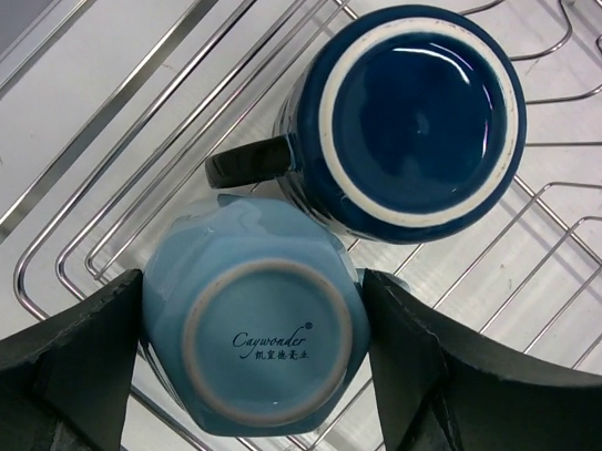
Question: Is it untrue that the light blue cup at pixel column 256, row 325 is not left of the dark blue mug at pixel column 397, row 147? Format: JSON
Answer: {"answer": "yes"}

Question: Which side edge of the image is the light blue cup not nearer to than the dark blue mug, right or left? Format: JSON
Answer: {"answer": "right"}

